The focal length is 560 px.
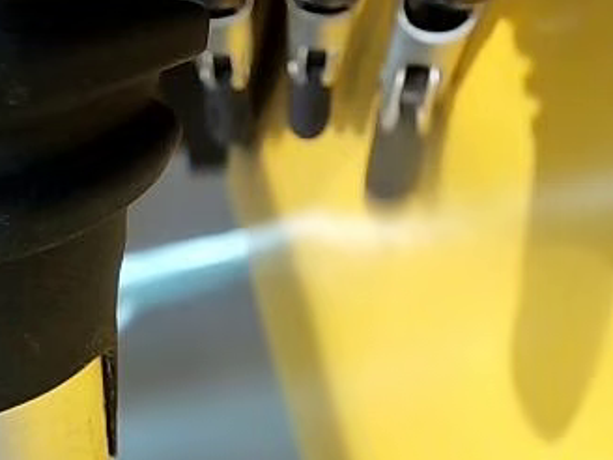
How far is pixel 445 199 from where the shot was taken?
154 millimetres

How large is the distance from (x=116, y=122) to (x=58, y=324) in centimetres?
2.7

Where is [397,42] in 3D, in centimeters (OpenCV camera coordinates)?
(2.2, -4.6, 13.8)

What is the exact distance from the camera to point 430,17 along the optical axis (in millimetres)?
123

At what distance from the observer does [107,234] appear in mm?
68

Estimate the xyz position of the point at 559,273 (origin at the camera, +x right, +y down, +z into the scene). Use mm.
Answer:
(58, 10, 140)

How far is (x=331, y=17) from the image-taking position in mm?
130

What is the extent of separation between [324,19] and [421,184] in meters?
0.052

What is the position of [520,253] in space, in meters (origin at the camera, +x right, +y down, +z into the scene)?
(0.051, 0.005, 0.146)

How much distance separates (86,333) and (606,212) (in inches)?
4.38

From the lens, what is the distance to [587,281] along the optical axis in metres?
0.136

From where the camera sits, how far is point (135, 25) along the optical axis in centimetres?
5.4

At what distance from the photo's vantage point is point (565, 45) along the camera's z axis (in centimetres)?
10.6

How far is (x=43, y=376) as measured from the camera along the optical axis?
0.073 metres

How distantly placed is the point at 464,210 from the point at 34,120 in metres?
0.119

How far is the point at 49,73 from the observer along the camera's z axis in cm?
4.7

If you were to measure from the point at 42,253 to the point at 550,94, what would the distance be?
9.7cm
